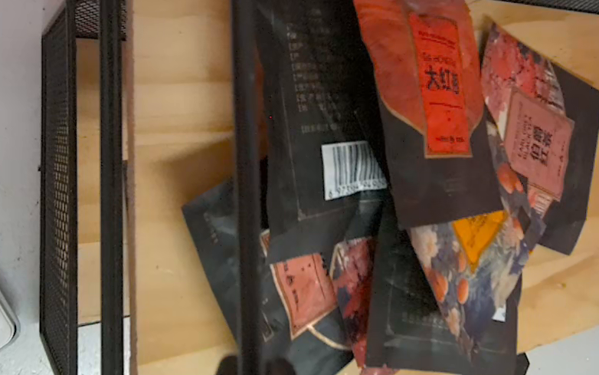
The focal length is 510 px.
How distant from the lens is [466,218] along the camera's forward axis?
0.204 meters

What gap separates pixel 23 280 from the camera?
0.287 m

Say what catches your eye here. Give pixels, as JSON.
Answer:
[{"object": "black wire", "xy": [240, 43]}]

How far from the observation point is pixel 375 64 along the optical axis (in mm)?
174

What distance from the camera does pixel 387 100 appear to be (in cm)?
17.5

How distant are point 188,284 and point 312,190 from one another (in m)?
0.049

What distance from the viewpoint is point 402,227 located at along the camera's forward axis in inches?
7.08

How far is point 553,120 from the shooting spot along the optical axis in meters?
0.259

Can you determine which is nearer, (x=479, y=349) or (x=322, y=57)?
(x=322, y=57)

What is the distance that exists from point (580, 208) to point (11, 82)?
31.0 centimetres

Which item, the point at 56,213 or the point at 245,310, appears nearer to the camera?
the point at 245,310

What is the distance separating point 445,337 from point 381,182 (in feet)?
0.191

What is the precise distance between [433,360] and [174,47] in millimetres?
137

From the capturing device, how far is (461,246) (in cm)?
20.2

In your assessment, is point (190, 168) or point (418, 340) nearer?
point (190, 168)

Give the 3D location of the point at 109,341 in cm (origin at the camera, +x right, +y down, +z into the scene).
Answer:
(-6.3, 4.6, 17.2)

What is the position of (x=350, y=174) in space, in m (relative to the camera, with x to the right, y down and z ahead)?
(0.016, -0.006, 0.178)

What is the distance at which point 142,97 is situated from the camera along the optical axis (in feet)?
0.512
